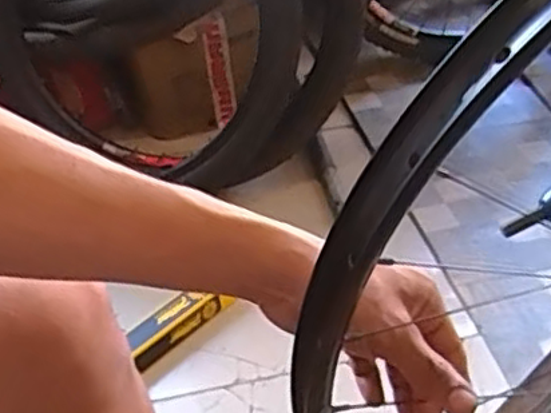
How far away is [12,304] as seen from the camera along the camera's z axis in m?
0.510

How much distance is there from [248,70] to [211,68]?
7.3 centimetres

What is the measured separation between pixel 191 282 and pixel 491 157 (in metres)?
1.148

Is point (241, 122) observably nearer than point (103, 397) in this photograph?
No

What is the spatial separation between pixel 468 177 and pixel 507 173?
2.73 inches

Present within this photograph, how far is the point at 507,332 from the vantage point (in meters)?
1.200

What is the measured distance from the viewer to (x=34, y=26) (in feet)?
4.473

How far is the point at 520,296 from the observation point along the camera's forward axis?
3.975ft

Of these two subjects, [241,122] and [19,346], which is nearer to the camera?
[19,346]

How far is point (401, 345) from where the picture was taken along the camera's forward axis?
42.7 centimetres

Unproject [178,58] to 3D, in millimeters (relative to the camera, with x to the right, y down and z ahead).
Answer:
(-180, -275, 1458)

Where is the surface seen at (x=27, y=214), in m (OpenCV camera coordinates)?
(-0.125, 0.004, 0.396)

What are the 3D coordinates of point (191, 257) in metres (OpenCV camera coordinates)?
(-0.045, 0.028, 0.425)

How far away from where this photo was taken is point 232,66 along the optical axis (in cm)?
153.7

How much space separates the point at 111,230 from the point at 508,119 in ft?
4.282

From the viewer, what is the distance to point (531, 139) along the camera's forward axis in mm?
1506

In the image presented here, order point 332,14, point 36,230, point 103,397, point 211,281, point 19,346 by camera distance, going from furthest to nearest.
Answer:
point 332,14
point 103,397
point 19,346
point 211,281
point 36,230

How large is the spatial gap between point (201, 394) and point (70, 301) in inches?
22.58

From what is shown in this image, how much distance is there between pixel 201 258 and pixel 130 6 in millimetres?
1072

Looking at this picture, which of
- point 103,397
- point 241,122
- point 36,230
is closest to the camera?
point 36,230

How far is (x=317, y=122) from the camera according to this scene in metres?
1.510

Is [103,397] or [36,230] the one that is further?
[103,397]

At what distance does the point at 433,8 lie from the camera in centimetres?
202.2
